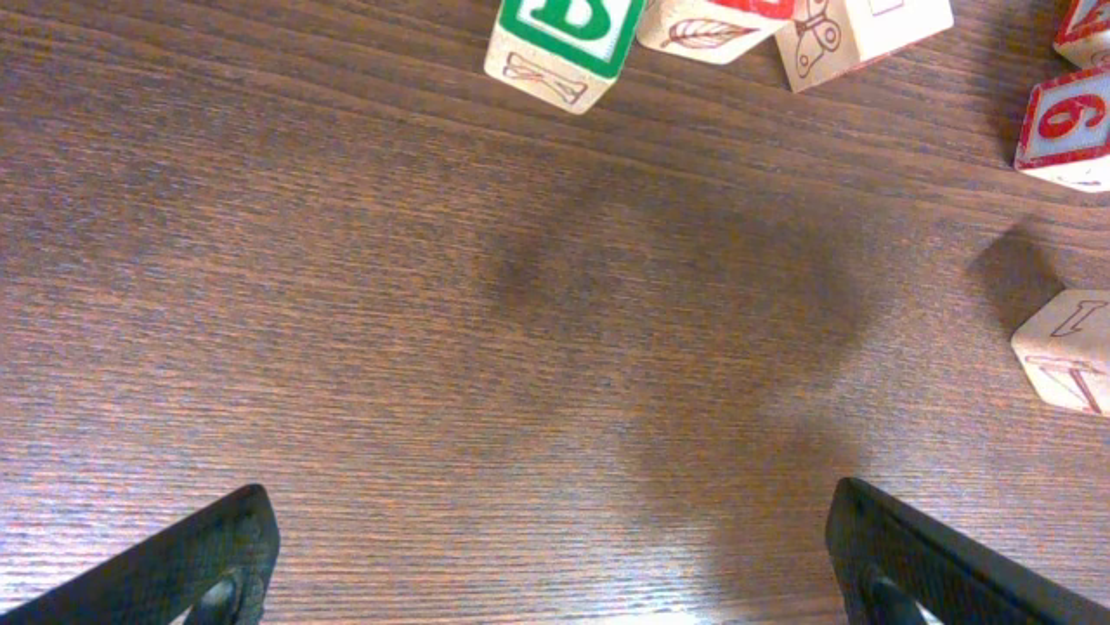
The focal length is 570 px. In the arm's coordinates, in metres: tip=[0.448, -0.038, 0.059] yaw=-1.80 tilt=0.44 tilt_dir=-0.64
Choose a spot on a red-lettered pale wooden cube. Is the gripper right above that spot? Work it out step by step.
Red-lettered pale wooden cube: at (1062, 157)
Spot straight below the gripper: (509, 419)
Offset right in the picture ≈ 0.169 m
Offset up in the picture ≈ 0.080 m
Picture right, in the arm's axes = (cos(yaw), sin(yaw)) = (cos(-1.80), sin(-1.80)) = (-0.227, -0.974)
Picture up, in the arm's axes = (-sin(yaw), cos(yaw)) = (0.974, -0.227)
Move = offset right * picture right + offset up * picture up = 0.169 * (-0.227, -0.974) + 0.080 * (0.974, -0.227) = (0.040, -0.183) m
Goal = tip + move = (0.448, -0.038) + (0.040, -0.183) = (0.488, -0.221) m
Distance to move = sqrt(0.040^2 + (-0.183)^2) = 0.187 m
Lined up (within 0.02 m)? 0.187 >= 0.02, so no
